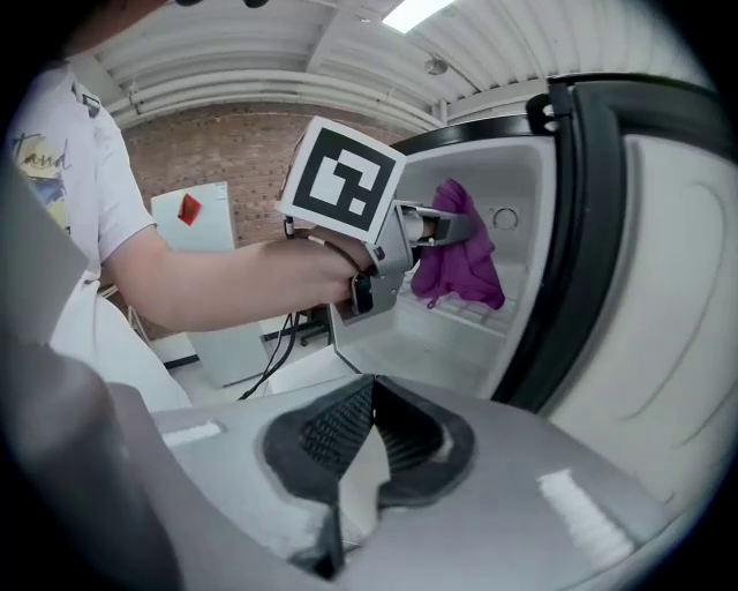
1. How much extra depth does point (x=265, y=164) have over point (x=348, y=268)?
1045 mm
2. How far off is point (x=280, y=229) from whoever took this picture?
1441 mm
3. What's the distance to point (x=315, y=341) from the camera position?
1604 mm
